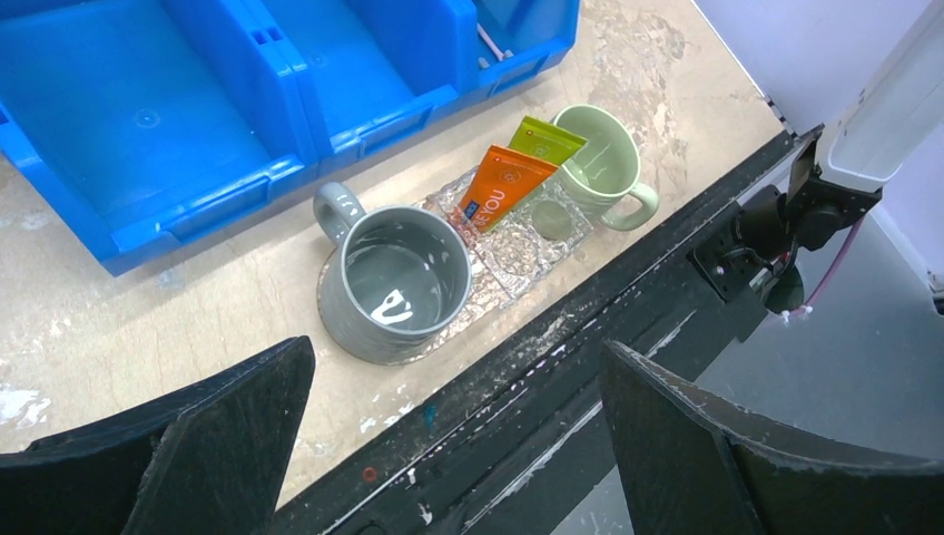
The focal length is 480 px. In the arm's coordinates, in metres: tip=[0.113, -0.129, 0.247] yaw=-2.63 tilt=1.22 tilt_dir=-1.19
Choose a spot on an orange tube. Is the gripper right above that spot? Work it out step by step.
Orange tube: at (512, 173)
Spot straight below the gripper: (356, 407)
Offset right in the picture ≈ 0.069 m
Offset up in the picture ≈ 0.139 m
Picture right, in the arm's axes = (cos(yaw), sin(yaw)) = (cos(-2.63), sin(-2.63)) = (-0.872, -0.490)
Picture up, in the arm's axes = (-sin(yaw), cos(yaw)) = (0.490, -0.872)
Move = offset right * picture right + offset up * picture up = 0.069 * (-0.872, -0.490) + 0.139 * (0.490, -0.872) = (0.008, -0.155) m
Target = tip + move = (0.113, -0.129) + (0.008, -0.155) = (0.121, -0.284) m
Distance to move = sqrt(0.008^2 + (-0.155)^2) = 0.155 m
Lined up (within 0.02 m)? 0.155 >= 0.02, so no
